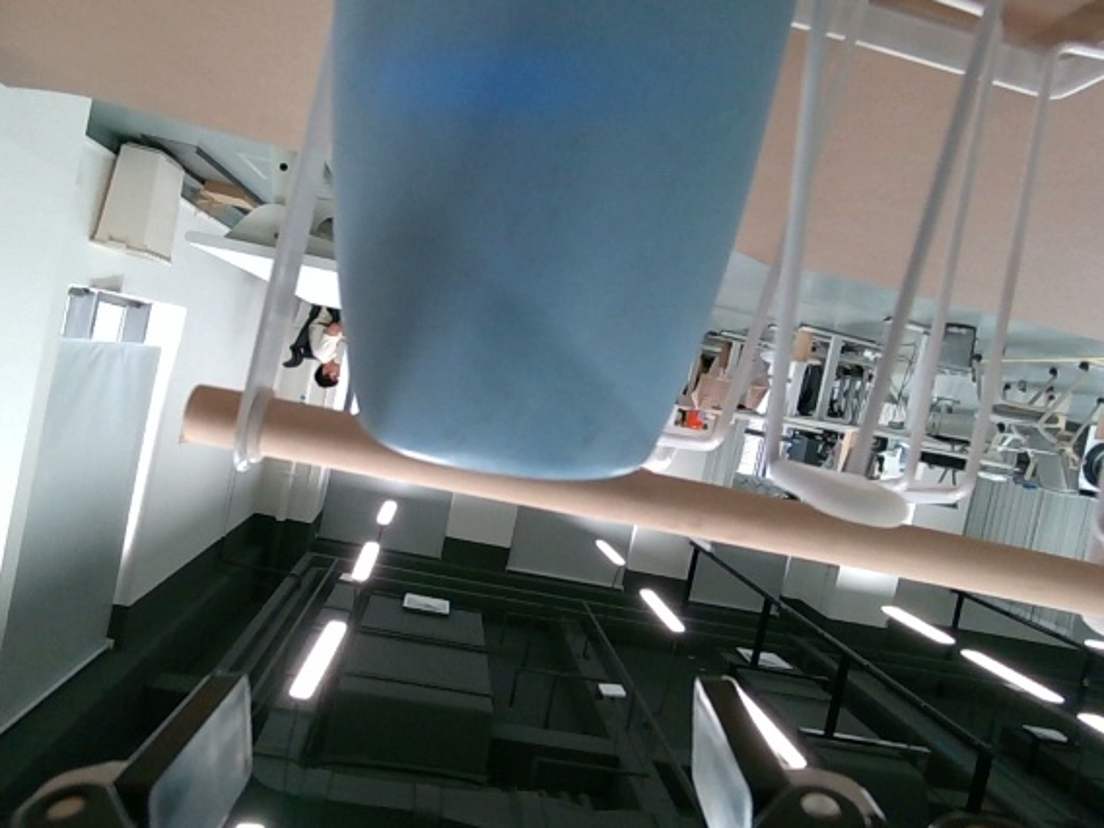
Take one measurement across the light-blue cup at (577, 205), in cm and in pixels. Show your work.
Real span ≈ 6.7 cm
Edge pixels: (335, 205), (743, 205)
Apparent span = 743 - 335 = 408 px
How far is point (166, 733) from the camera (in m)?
0.13
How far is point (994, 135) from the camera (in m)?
0.31
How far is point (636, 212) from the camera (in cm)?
11.0
